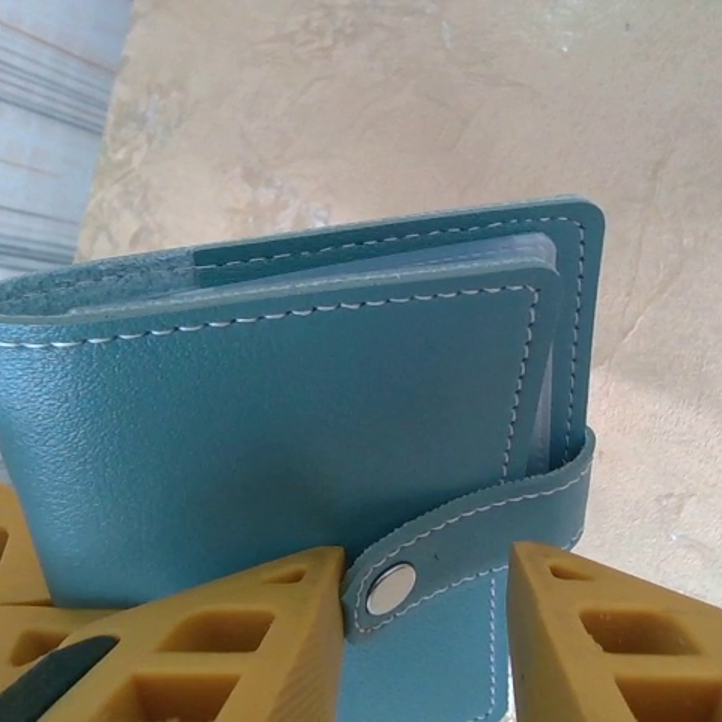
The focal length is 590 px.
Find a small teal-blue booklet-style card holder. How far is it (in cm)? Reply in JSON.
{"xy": [209, 412], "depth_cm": 6.9}
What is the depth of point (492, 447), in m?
0.085
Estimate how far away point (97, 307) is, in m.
0.069
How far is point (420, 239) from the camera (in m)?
0.082
